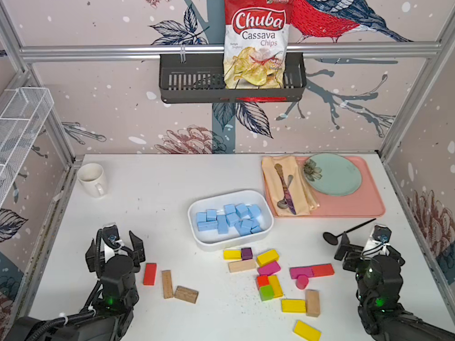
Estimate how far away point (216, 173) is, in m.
1.16
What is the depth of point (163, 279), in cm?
91.6
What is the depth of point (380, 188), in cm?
112.2
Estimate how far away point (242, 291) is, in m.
0.90
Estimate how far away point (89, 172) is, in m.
1.06
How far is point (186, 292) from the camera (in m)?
0.88
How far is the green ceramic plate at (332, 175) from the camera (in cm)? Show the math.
Actual size ~ 20.2 cm
Edge pixels: (303, 175), (361, 175)
Size in the image = 361 - 303 = 58 px
Focal length ~ 330 px
Depth = focal length * actual size / size in the image = 330 * 20.2 / 58 = 114.9 cm
